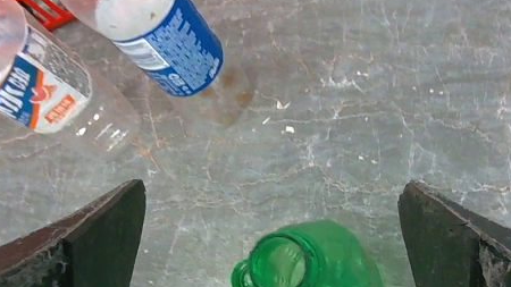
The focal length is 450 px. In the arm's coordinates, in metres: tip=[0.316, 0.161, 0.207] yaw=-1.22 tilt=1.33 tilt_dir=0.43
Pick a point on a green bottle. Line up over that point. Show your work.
Green bottle: at (313, 281)
Where the gripper would land: (350, 272)
Error right in the picture ≈ 0.005 m, ignoring height (the point only appears left of the landing spot because of the viewpoint)
Error up in the picture ≈ -0.025 m
Picture right, in the arm's axes = (cos(yaw), sin(yaw)) = (cos(-1.22), sin(-1.22)) = (0.344, -0.939)
Picture up, in the arm's axes = (-sin(yaw), cos(yaw)) = (0.939, 0.344)
Move = error right × picture right + error up × picture up = 0.005 × (0.344, -0.939) + (-0.025) × (0.939, 0.344) = (-0.022, -0.013) m
Target = tip + move = (0.316, 0.161) + (-0.022, -0.013) = (0.294, 0.148) m
Length of the move = √((-0.022)² + (-0.013)²) = 0.026 m
Already lined up (within 0.02 m)? 0.026 ≥ 0.02, so no
